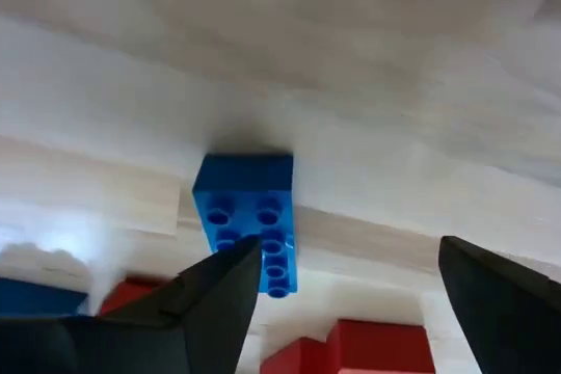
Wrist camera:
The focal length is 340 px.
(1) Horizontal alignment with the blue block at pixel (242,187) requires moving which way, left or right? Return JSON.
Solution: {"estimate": "left"}
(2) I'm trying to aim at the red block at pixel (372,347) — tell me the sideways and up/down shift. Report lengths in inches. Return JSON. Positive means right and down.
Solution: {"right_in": 1, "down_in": 4}
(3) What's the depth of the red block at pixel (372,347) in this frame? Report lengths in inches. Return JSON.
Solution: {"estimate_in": 8}
